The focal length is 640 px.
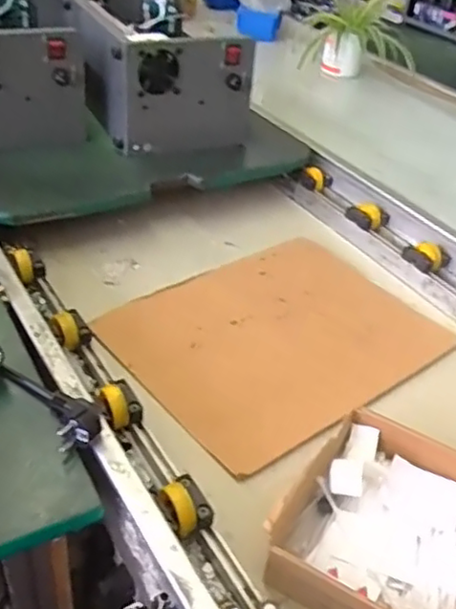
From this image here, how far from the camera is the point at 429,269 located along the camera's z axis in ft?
3.283

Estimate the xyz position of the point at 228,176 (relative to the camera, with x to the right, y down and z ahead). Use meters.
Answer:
(0.001, -0.225, 1.148)

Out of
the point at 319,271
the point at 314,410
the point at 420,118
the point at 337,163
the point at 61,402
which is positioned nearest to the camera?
the point at 61,402

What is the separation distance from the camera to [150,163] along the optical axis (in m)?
1.134

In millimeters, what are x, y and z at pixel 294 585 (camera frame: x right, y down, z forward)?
(60, 250, 557)

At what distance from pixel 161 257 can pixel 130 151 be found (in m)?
0.209

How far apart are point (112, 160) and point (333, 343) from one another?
527 mm

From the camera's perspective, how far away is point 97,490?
0.578m

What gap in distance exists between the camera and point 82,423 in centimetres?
58.2

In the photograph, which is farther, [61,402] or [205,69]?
[205,69]

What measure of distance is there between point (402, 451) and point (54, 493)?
370 mm

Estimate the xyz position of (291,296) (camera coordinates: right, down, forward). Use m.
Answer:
(0.093, -0.011, 0.954)

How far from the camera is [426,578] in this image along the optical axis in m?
0.593

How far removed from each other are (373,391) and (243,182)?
0.514 m

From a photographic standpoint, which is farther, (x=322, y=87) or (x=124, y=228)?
(x=322, y=87)

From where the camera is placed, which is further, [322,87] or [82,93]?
[322,87]

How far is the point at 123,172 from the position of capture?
1.137 metres

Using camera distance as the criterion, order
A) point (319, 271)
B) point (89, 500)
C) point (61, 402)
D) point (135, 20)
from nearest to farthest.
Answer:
point (89, 500)
point (61, 402)
point (319, 271)
point (135, 20)

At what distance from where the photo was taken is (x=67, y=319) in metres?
0.763

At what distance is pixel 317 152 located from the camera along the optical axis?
1.233 m

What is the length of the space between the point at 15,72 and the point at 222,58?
33.7 centimetres

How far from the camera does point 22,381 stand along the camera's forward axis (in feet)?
2.138

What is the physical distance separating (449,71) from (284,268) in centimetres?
142.0
